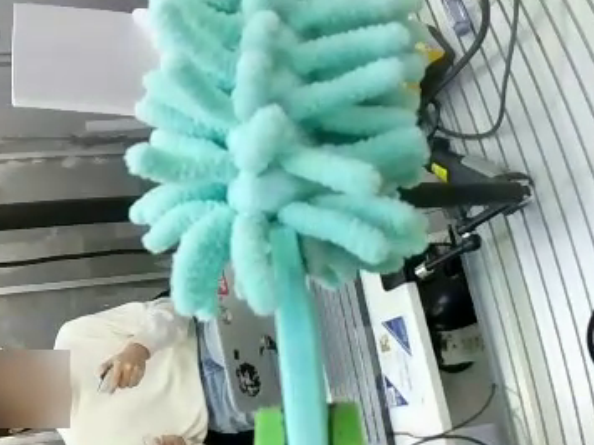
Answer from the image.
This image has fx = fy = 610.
(1) Checking: how far is the handle at x=298, y=333 from my camera right now? [cm] A rough figure will do. Answer in a sentence.
Solution: The handle at x=298, y=333 is at a depth of 13 cm.
(2) What depth does the camera see the spot at x=198, y=99 at? [cm] A rough figure will do. Answer in a sentence.
Solution: Measured from the camera, the spot at x=198, y=99 is 15 cm away.
(3) Can you tell how far the spot at x=444, y=363 is from the camera? [cm] A rough figure will do. Answer in a sentence.
Solution: Measured from the camera, the spot at x=444, y=363 is 67 cm away.
(4) What depth would a depth sensor at the camera report for the spot at x=308, y=134? [cm] A rough figure will do. Answer in a sentence.
Solution: The spot at x=308, y=134 is at a depth of 15 cm.
(5) Say whether the spot at x=471, y=425 is located less than 50 cm from the camera that shot this.
Solution: No
(6) So how far is the handle at x=298, y=333 from the spot at x=24, y=168? [cm] A rough figure will do. Answer in a sentence.
Solution: The vector from the handle at x=298, y=333 to the spot at x=24, y=168 has a length of 291 cm.
